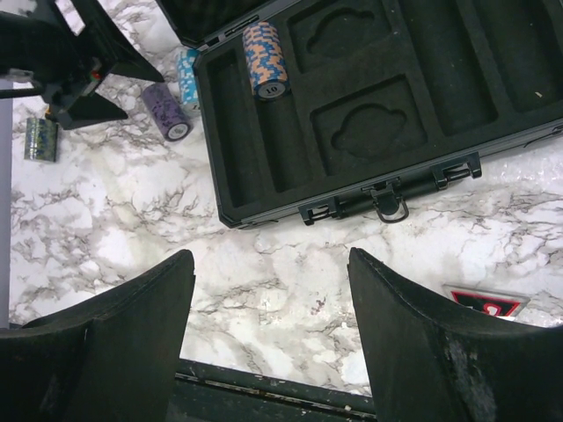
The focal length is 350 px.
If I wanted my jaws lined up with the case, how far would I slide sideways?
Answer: 116 mm right
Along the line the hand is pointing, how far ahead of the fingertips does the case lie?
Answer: 189 mm
